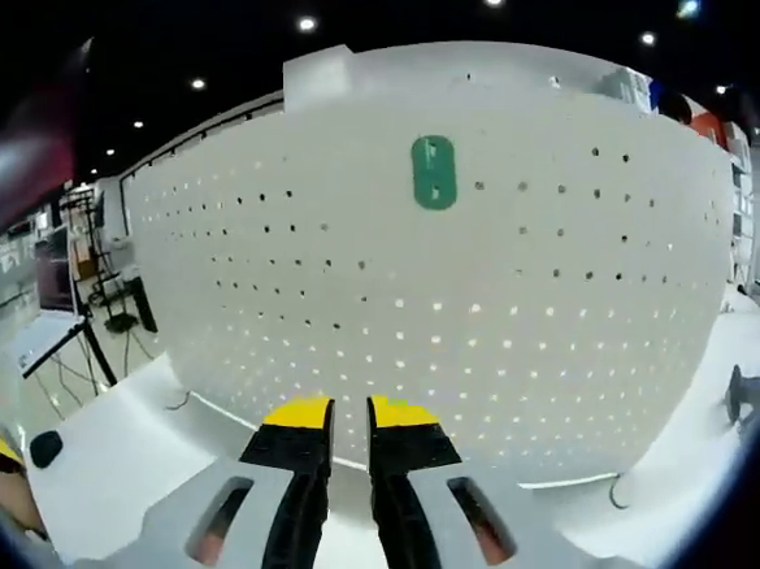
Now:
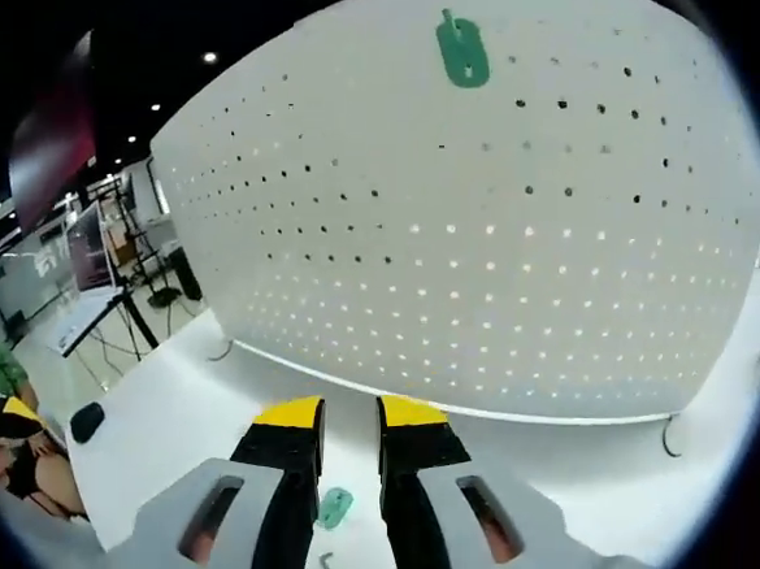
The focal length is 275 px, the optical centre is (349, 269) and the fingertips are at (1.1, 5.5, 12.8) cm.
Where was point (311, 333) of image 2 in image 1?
[277, 391]
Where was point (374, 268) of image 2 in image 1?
[353, 337]
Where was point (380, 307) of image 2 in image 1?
[354, 374]
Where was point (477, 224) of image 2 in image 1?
[452, 302]
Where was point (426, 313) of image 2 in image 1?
[402, 383]
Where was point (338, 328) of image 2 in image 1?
[308, 389]
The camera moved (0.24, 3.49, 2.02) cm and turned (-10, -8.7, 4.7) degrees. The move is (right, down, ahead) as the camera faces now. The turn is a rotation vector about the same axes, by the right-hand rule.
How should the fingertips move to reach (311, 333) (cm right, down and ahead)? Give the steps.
Match in image 1: (277, 391)
Lens distortion: too large to triangulate
Depth by eye ~ 30.3 cm
Right of the camera ~ -4.3 cm
Down from the camera ~ 7.2 cm
From the fingertips = (right, down, depth) - fingertips = (-4.3, 7.2, 30.3) - (1.1, 5.5, 12.8) = (-5.4, 1.7, 17.5) cm
Is that point where the fingertips would close? no
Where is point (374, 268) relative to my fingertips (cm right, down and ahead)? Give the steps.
Match in image 1: (353, 337)
Lens distortion: too large to triangulate
Depth by eye ~ 21.4 cm
Right of the camera = (x - centre x) * depth / focal length = (374 - 349) * 21.4 / 275 = 1.9 cm
Down from the camera = (y - centre y) * depth / focal length = (268 - 269) * 21.4 / 275 = -0.1 cm
From the fingertips = (right, down, depth) - fingertips = (1.9, -0.1, 21.4) - (1.1, 5.5, 12.8) = (0.8, -5.6, 8.6) cm
Is that point where the fingertips would close? no
